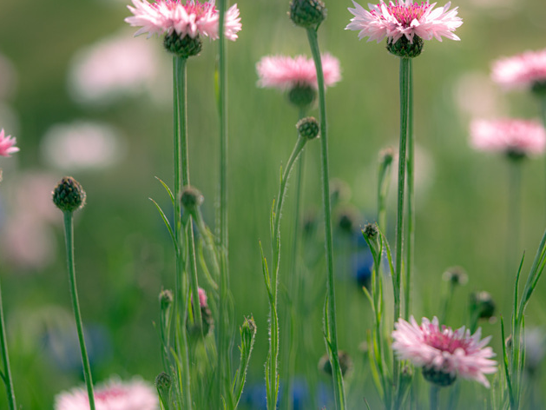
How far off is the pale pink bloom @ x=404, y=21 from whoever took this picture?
Depth: 370 mm.
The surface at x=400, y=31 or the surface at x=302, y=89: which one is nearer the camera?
Going with the surface at x=400, y=31.
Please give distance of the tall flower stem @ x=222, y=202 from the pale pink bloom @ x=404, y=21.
Somewhere around 99 mm.
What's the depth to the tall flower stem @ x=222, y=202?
Roughly 385 mm.
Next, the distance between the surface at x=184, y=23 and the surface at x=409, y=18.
Straight line: 83 mm.
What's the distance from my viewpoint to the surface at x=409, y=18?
Somewhere near 372 mm.
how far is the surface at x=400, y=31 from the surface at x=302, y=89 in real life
It's about 92 mm.
